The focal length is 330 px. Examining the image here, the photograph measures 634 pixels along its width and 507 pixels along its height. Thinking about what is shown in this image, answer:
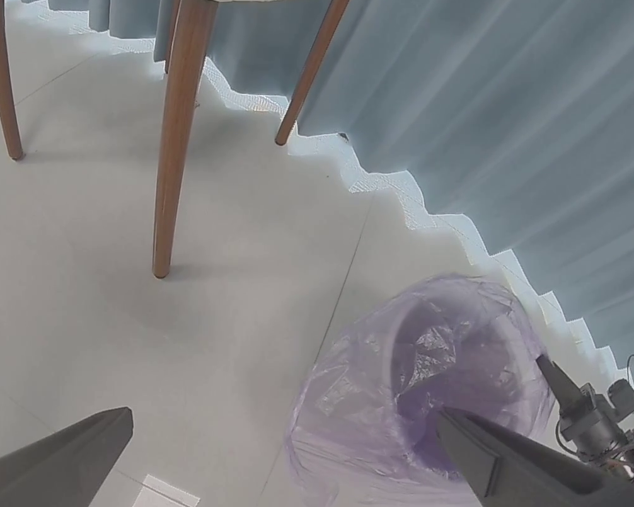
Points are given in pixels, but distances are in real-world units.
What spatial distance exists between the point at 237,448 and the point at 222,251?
321mm

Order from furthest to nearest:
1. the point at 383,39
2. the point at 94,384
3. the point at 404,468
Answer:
the point at 383,39, the point at 94,384, the point at 404,468

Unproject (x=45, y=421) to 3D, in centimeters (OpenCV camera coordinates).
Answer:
(-35.5, 22.7, 31.4)

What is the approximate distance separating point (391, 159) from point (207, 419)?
0.663 metres

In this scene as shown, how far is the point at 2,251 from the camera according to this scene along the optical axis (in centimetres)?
37.3

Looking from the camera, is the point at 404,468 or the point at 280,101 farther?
the point at 280,101

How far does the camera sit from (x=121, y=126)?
22.71 inches

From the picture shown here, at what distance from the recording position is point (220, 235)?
0.564m

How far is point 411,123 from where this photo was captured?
0.648m

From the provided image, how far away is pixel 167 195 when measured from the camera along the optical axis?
33.8 centimetres

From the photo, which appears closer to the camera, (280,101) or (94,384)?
(94,384)

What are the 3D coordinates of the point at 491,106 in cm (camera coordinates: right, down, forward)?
(37.6, -30.9, 62.0)

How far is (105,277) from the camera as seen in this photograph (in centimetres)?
44.0

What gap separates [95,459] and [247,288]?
0.479 m

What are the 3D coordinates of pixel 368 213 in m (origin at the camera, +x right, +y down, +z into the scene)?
(0.122, -0.094, 0.760)

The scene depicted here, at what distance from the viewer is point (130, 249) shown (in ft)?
1.570

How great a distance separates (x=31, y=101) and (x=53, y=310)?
492 millimetres

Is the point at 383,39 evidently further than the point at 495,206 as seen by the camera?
No

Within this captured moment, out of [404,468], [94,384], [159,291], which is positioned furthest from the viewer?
[159,291]

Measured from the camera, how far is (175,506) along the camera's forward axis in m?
0.341

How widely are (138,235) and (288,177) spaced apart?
1.127ft

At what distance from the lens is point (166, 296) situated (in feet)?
1.547

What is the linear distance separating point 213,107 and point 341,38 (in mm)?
339
